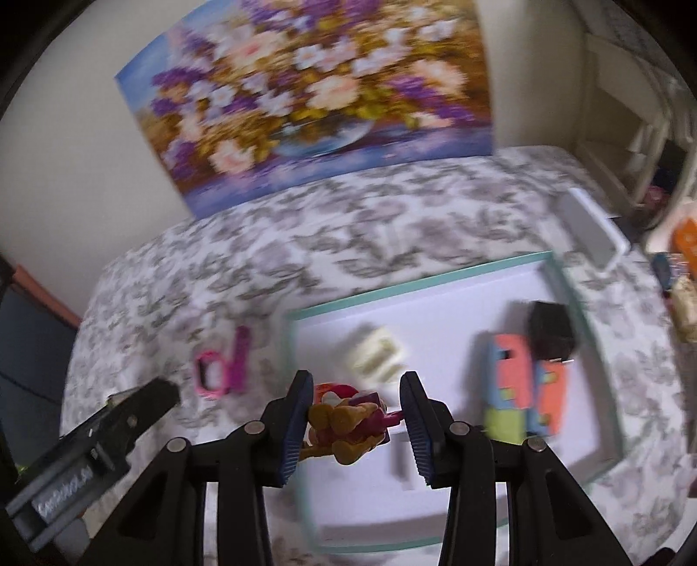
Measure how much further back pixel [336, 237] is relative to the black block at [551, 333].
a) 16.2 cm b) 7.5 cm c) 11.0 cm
a
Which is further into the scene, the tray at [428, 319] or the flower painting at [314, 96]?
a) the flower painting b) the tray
a
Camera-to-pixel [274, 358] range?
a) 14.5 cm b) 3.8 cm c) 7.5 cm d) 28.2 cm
d
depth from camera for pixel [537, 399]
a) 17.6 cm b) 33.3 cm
a
